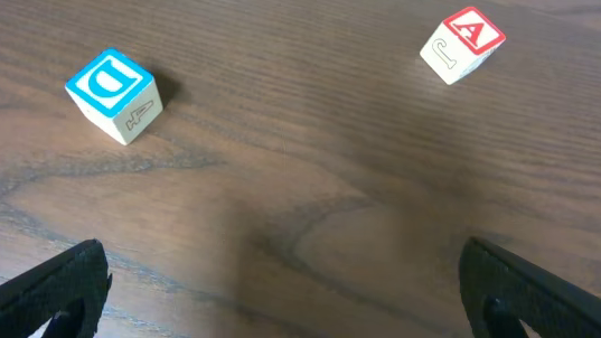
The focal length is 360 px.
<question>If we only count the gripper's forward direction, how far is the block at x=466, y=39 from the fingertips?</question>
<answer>roughly 5.5 in</answer>
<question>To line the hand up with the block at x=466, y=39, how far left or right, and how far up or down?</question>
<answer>right by 4.2 in, up by 1.4 in</answer>
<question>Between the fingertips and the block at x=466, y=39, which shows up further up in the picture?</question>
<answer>the block at x=466, y=39</answer>
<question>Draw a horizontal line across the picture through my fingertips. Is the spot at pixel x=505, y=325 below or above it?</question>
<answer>below</answer>
